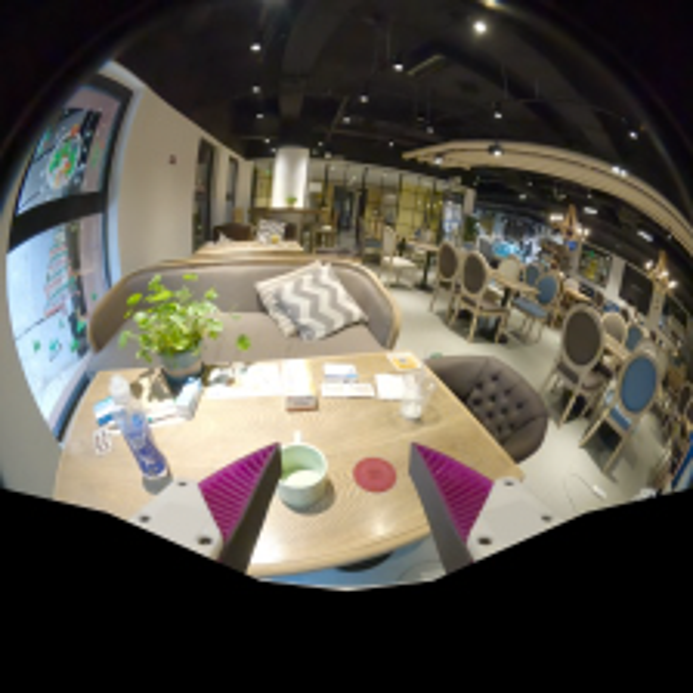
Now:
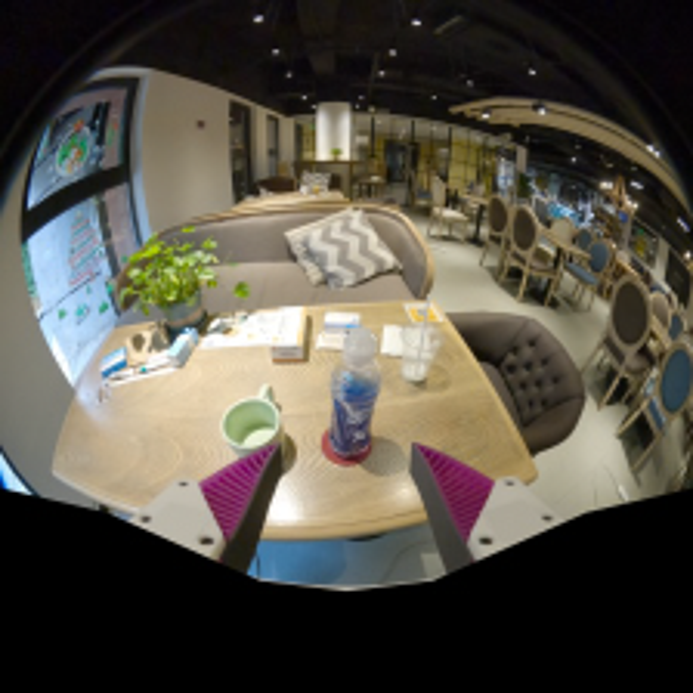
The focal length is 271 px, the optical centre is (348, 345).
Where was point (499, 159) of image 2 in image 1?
[446, 202]
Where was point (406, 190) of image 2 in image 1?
[354, 238]
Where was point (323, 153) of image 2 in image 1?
[278, 200]
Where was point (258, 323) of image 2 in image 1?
[259, 374]
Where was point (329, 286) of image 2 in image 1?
[301, 338]
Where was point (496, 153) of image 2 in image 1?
[443, 196]
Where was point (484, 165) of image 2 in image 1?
[431, 210]
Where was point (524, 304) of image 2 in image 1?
[475, 344]
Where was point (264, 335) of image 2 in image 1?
[269, 386]
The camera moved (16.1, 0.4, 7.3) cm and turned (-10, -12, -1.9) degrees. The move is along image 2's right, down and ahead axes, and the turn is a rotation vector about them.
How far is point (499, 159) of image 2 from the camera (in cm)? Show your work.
In image 1: (446, 202)
Lens distortion: too large to triangulate
Depth ≈ 476.6 cm
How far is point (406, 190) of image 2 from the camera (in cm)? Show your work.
In image 1: (354, 238)
Lens distortion: too large to triangulate
Depth ≈ 557.7 cm
